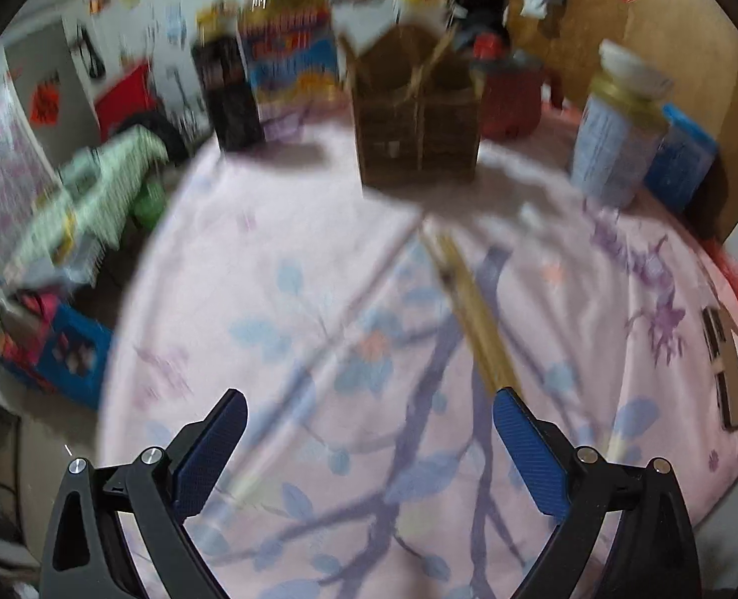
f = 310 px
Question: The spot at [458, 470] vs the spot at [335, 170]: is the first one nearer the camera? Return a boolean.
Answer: True

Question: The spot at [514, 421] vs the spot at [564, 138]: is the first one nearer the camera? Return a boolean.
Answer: True

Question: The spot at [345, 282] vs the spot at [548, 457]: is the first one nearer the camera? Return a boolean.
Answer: False

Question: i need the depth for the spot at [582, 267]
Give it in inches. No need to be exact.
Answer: Roughly 11 inches.

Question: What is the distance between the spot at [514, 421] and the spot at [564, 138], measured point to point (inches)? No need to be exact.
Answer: Roughly 21 inches.

